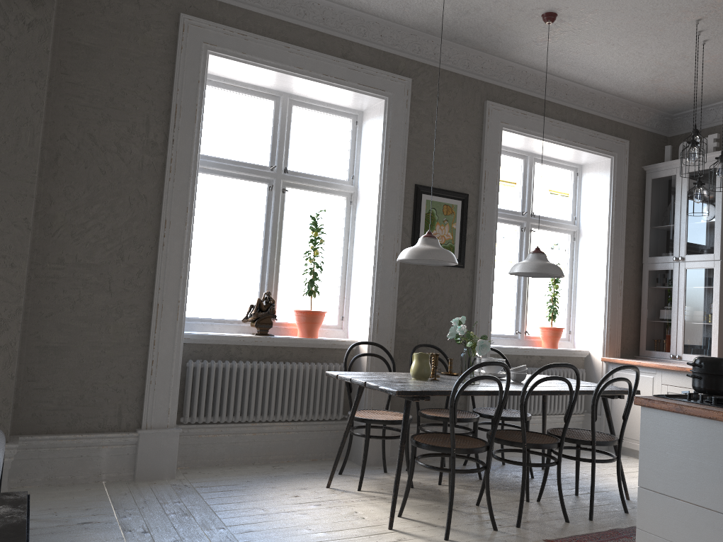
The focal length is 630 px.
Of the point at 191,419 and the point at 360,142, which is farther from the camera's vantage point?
the point at 360,142

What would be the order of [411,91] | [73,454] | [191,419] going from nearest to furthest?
[73,454], [191,419], [411,91]

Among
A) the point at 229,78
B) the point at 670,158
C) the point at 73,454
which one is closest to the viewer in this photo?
the point at 73,454

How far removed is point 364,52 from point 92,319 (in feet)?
8.87

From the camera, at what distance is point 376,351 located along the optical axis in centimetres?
470

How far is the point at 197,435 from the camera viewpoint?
431 cm

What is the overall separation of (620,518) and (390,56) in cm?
361

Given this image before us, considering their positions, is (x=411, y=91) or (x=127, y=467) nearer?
(x=127, y=467)

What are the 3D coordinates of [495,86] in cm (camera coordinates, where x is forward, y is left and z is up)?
(533, -115, 158)

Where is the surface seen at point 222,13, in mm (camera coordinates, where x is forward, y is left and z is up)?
(4277, 935, 1740)

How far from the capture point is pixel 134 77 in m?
4.01

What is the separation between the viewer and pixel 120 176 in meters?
3.96

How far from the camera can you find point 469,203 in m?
5.17

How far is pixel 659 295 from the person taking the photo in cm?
585

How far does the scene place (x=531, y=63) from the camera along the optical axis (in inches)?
205

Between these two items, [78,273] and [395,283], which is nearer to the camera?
[78,273]

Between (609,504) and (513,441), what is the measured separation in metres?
0.96

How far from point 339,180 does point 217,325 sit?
1505mm

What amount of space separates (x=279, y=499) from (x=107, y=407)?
3.92 ft

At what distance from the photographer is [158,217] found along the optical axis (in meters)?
4.05

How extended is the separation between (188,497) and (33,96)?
2.42 m

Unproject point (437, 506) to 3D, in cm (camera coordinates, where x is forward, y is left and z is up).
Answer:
(372, -46, -140)

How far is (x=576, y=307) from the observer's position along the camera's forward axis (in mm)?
6177
